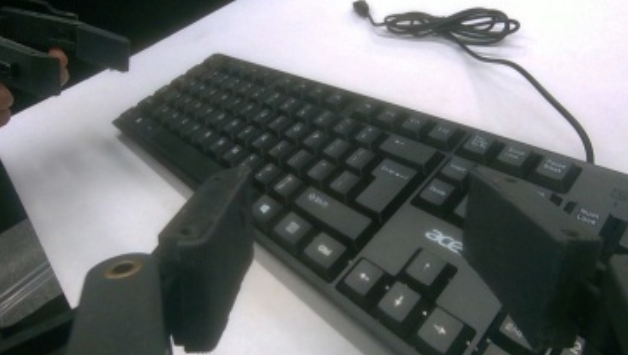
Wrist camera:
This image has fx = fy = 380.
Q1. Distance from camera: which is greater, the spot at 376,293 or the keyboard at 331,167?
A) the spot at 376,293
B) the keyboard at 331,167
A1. B

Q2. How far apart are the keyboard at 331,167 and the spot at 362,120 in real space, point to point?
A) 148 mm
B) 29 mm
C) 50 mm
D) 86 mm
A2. C

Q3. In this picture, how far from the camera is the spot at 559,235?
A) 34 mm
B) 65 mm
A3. B

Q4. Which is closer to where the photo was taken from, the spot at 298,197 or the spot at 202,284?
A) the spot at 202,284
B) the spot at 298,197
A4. A

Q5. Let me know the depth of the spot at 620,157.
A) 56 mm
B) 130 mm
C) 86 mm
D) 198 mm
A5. D

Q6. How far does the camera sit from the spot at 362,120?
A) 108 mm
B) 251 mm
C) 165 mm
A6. B

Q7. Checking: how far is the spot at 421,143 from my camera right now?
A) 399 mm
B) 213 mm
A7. B

